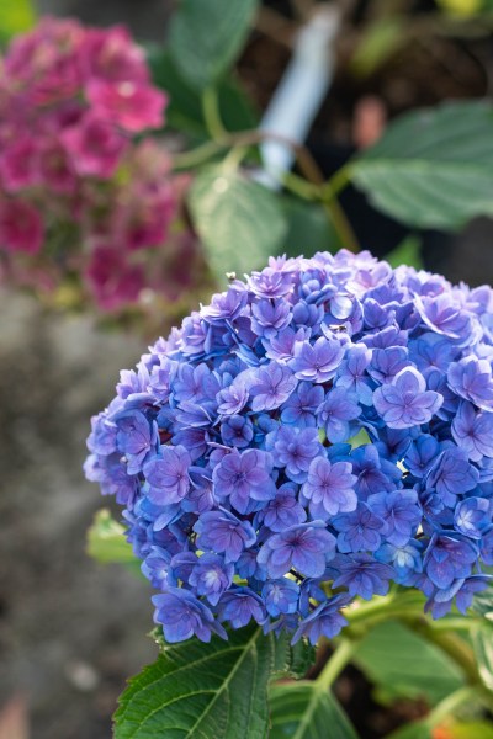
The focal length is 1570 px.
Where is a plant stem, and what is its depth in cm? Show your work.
Location: (213, 115)
Edge pixels: (207, 88), (220, 142)
Span in pixels = √((220 - 207)² + (142 - 88)²) = 56 px
Real span ≈ 3.7 cm
Distance = focal length · real span / span in pixels = 1570 · 3.7 / 56 = 103.7 cm
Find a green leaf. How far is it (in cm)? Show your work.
Location: (236, 221)
Edge pixels: (206, 169), (261, 265)
Span in pixels = √((261 - 206)² + (265 - 169)²) = 111 px
Real span ≈ 6.8 cm
Distance = focal length · real span / span in pixels = 1570 · 6.8 / 111 = 96.2 cm
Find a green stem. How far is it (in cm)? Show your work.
Location: (448, 647)
Edge pixels: (403, 616), (480, 678)
Span in pixels = √((480 - 403)² + (678 - 616)²) = 99 px
Real span ≈ 5.0 cm
Distance = focal length · real span / span in pixels = 1570 · 5.0 / 99 = 79.3 cm
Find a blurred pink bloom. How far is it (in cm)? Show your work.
Location: (127, 104)
Edge pixels: (86, 91), (163, 115)
Span in pixels = √((163 - 86)² + (115 - 91)²) = 81 px
Real span ≈ 5.1 cm
Distance = focal length · real span / span in pixels = 1570 · 5.1 / 81 = 98.9 cm
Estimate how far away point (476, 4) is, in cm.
136.8
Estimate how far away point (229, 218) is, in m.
0.97
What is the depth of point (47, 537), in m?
1.20
